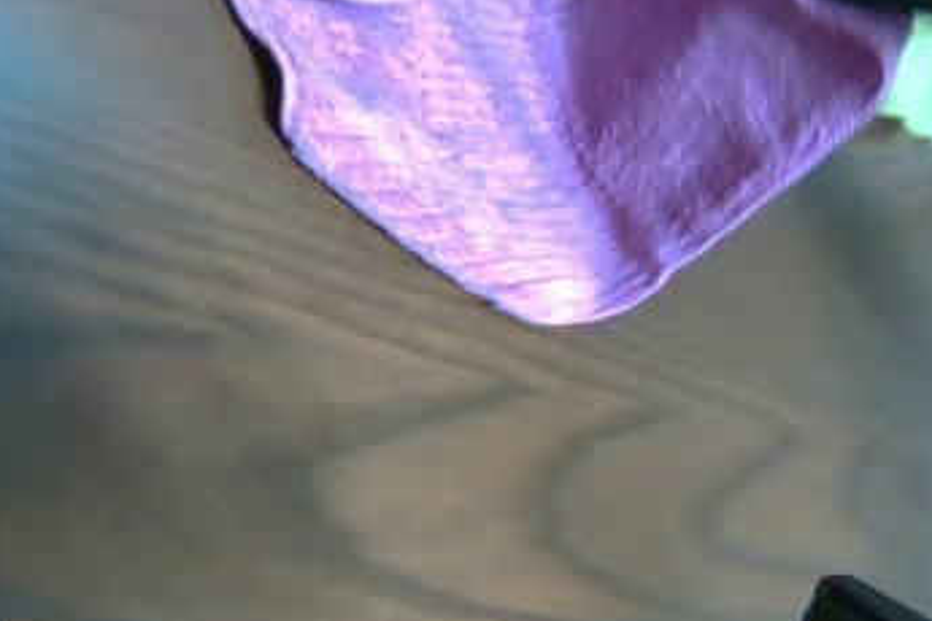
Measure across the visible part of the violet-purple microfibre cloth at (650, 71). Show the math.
Actual span ≈ 17.5 cm
Endpoints: (282, 71), (890, 71)
Span in pixels = 890 − 282 = 608 px
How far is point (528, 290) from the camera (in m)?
0.298
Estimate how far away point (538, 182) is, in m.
0.313
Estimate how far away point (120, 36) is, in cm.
22.7
